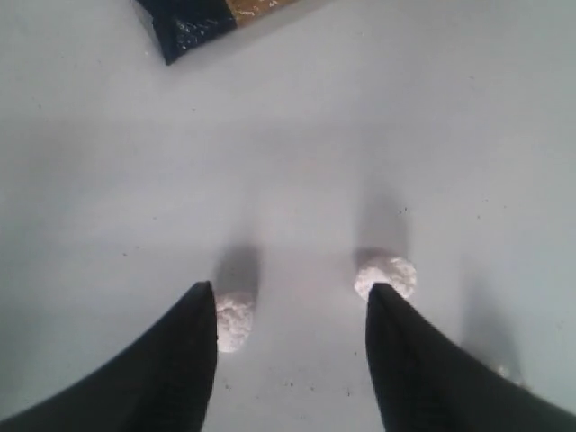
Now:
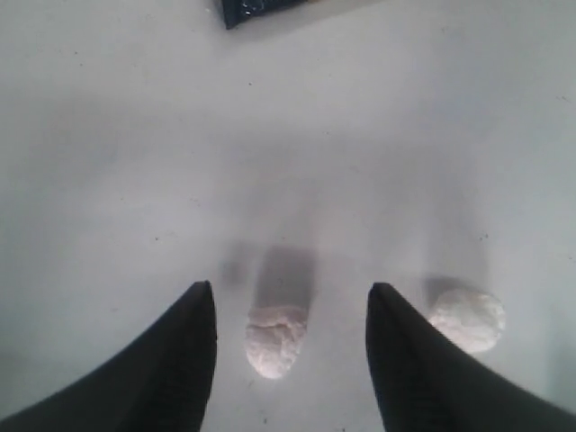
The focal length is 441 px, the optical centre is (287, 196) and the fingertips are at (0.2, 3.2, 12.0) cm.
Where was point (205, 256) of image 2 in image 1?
[168, 260]
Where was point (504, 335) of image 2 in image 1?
[416, 289]
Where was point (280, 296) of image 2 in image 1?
[231, 284]
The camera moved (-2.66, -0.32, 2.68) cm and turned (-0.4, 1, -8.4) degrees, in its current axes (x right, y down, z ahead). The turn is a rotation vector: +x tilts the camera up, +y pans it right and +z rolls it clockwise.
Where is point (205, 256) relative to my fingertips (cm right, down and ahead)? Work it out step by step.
Match in image 1: (168, 260)
Lens distortion: small
With the camera's turn undone = (168, 260) rotated by (0.4, -1, 8.4) degrees = (152, 238)
Parallax in x = 152 - 205 = -53 px
Pixels from centre = 152 - 287 = -135 px
Depth = (focal length * move right - pixels from centre * move ahead) / parallax = (441 * (-2.66) - (-135) * 2.68) / (-53) = (-1173.06 - (-361.8)) / (-53) = -811.26 / (-53) = 15.3 cm
Right of the camera = (x - centre x) * depth / focal length = (205 - 287) * 15.3 / 441 = -2.8 cm
Down from the camera = (y - centre y) * depth / focal length = (256 - 196) * 15.3 / 441 = 2.1 cm
From the fingertips = (right, down, depth) - fingertips = (-2.8, 2.1, 15.3) - (0.2, 3.2, 12.0) = (-3.0, -1.1, 3.3) cm
Between the fingers? no
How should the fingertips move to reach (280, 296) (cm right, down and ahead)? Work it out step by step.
Match in image 1: (231, 284)
Lens distortion: small
With the camera's turn undone = (231, 284) rotated by (0.4, -1, 8.4) degrees = (211, 271)
Parallax in x = 211 - 280 = -69 px
Pixels from centre = 211 - 287 = -76 px
Depth = (focal length * move right - pixels from centre * move ahead) / parallax = (441 * (-2.66) - (-76) * 2.68) / (-69) = (-1173.06 - (-203.68)) / (-69) = -969.38 / (-69) = 14.0 cm
Right of the camera = (x - centre x) * depth / focal length = (280 - 287) * 14.0 / 441 = -0.2 cm
Down from the camera = (y - centre y) * depth / focal length = (296 - 196) * 14.0 / 441 = 3.2 cm
From the fingertips = (right, down, depth) - fingertips = (-0.2, 3.2, 14.0) - (0.2, 3.2, 12.0) = (-0.4, 0.0, 2.0) cm
Between the fingers? no
